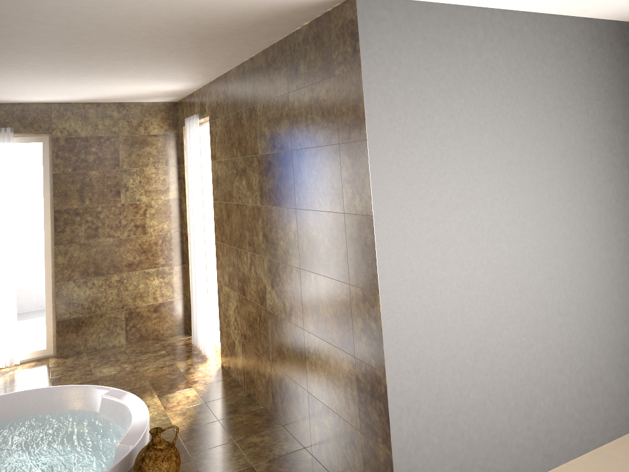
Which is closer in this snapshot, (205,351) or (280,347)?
(280,347)

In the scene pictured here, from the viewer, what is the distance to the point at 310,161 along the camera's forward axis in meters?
3.07

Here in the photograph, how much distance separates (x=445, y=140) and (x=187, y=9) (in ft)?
4.82

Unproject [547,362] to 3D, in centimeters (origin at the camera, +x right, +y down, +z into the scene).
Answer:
(127, 66, 313)

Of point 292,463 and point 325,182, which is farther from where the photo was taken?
point 292,463

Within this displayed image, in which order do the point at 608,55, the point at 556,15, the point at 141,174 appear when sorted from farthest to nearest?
the point at 141,174 → the point at 608,55 → the point at 556,15

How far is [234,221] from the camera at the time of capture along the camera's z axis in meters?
4.39

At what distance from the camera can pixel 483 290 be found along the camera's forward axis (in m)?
2.90

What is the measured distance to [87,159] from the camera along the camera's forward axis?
17.9 feet

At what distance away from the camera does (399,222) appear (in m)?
2.63

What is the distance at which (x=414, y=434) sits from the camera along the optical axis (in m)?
2.74

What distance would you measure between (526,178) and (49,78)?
3.53 meters

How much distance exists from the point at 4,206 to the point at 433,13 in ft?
14.6

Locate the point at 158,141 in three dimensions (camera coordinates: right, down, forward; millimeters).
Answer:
(-1705, -1011, 5767)

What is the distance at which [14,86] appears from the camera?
4.22 metres

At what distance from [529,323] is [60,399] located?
3277 millimetres

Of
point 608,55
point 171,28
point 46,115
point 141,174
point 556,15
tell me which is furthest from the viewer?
point 141,174

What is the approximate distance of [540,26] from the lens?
300 centimetres

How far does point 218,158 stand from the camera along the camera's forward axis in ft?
15.2

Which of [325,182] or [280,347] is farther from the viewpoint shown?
[280,347]

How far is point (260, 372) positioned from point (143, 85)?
101 inches

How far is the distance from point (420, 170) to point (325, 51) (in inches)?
32.1

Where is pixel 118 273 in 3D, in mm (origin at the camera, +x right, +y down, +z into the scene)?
(-2018, 370, 5734)
